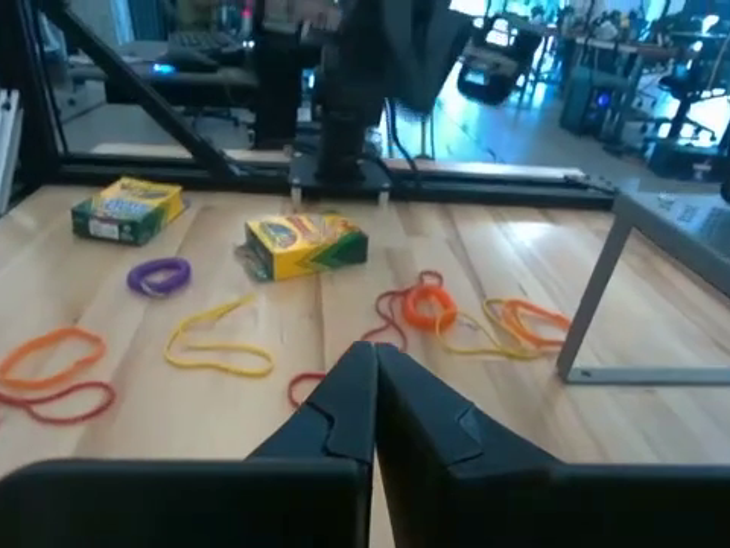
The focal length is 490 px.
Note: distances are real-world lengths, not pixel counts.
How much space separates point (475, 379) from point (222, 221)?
12.64 inches

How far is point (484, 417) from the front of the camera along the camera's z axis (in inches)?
2.82

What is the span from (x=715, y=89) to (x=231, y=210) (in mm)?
4764

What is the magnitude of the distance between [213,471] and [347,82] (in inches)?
21.69

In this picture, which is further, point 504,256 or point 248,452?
point 504,256

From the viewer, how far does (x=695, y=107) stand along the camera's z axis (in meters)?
4.231

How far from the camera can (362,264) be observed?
1.558ft

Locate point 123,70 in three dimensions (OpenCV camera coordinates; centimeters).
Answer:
(-26.7, -22.5, 52.7)

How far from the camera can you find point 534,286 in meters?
0.470

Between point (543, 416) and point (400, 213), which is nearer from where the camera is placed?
point (543, 416)

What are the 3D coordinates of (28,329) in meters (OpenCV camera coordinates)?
(-0.244, 0.040, 0.339)

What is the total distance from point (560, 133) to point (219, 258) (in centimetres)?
482.7

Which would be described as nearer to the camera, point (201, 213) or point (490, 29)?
point (490, 29)

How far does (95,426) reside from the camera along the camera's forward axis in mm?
273

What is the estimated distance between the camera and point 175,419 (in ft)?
0.934

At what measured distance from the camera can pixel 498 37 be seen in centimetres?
33.3

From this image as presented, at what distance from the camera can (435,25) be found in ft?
0.954

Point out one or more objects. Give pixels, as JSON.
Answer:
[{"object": "orange band", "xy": [429, 306]}]
